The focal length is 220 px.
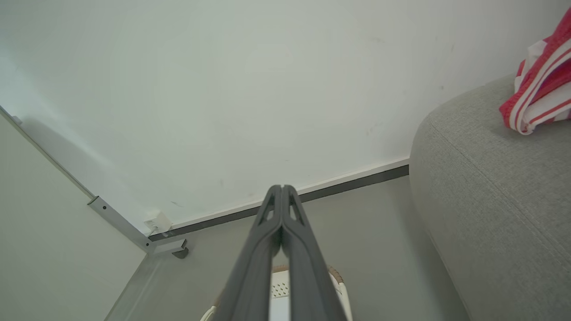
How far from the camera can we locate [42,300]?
0.57 meters

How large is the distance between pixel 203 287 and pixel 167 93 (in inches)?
25.21

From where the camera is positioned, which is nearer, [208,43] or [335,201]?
[208,43]

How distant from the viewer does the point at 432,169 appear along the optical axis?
32.7 centimetres

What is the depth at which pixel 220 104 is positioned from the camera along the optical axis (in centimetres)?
65.0

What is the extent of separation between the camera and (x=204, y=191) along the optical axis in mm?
874

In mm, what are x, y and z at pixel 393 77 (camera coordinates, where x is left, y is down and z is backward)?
(-284, -259, -549)

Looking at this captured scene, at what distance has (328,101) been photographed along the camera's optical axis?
1.986ft

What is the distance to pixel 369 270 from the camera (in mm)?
540

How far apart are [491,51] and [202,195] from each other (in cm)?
99.2

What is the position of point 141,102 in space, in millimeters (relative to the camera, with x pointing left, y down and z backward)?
(443, -238, -677)

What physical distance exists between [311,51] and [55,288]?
976mm

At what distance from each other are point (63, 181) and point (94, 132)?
0.20 metres

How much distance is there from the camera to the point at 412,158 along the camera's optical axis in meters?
0.42

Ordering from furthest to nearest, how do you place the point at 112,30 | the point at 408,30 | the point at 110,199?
the point at 110,199 > the point at 112,30 > the point at 408,30

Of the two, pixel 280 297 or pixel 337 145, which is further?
pixel 337 145

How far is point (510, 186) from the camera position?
208 mm

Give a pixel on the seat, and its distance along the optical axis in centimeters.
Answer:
[490,179], 23.0 centimeters
